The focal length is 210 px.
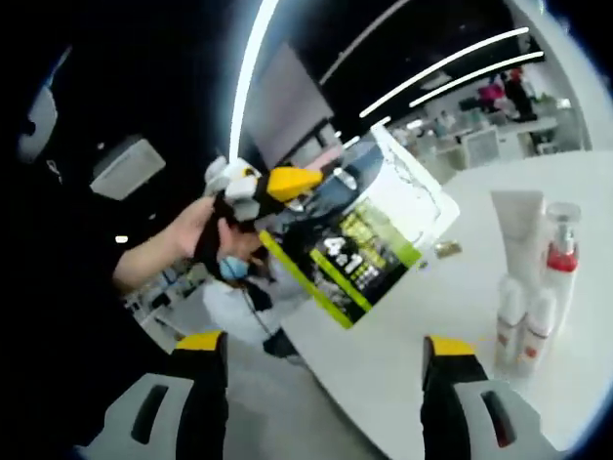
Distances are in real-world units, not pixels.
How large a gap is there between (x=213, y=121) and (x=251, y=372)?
125.42 inches

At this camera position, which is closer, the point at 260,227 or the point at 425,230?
the point at 425,230

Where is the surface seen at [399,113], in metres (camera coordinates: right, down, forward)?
(2.020, -2.632, 3.758)

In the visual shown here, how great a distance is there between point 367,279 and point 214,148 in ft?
12.185

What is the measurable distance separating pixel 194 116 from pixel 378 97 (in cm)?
374.8

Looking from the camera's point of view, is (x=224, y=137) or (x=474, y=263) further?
(x=224, y=137)

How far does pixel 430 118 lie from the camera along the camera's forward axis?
3.370 meters

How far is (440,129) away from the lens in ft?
10.844

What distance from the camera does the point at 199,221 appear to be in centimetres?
23.9

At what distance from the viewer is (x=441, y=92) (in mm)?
2883

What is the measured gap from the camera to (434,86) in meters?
2.901

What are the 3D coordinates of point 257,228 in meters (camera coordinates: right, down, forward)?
(-0.056, -0.002, 0.233)

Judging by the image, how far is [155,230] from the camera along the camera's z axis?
3903mm

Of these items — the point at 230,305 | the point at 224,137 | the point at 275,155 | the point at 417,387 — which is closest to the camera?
the point at 417,387

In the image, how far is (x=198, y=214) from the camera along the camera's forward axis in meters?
0.236

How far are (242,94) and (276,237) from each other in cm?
266.0

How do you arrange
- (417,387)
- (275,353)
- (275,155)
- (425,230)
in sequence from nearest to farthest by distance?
1. (425,230)
2. (417,387)
3. (275,353)
4. (275,155)

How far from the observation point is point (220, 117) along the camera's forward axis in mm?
2541

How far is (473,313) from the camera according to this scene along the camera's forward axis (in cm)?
21.2

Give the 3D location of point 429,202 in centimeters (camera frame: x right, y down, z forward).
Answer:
(10.1, -2.4, 14.9)

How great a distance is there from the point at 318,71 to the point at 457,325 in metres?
3.866

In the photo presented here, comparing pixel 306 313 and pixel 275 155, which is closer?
pixel 306 313

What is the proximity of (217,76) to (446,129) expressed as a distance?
4.198 meters
